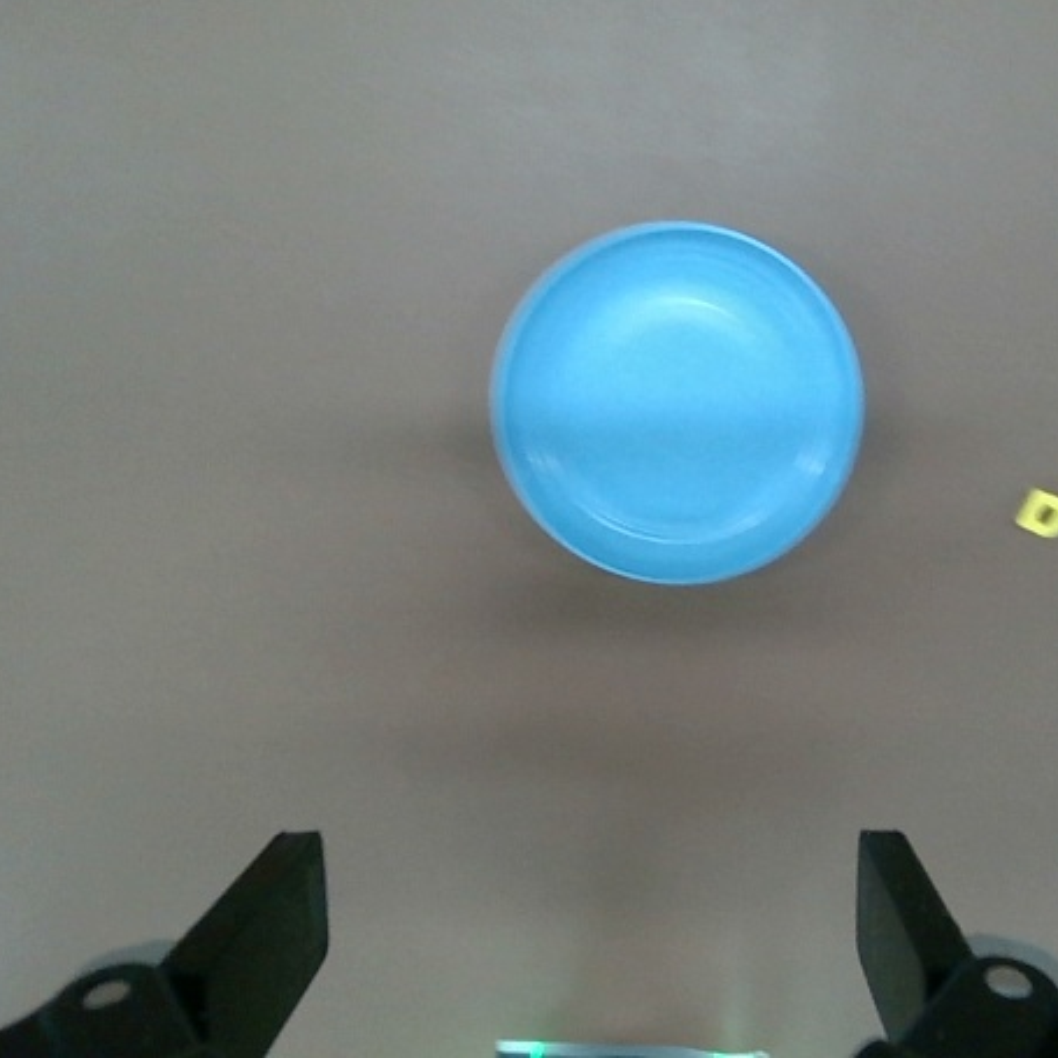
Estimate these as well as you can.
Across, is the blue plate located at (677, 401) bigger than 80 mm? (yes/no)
yes
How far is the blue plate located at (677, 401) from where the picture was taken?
Estimated at 50.4 cm.
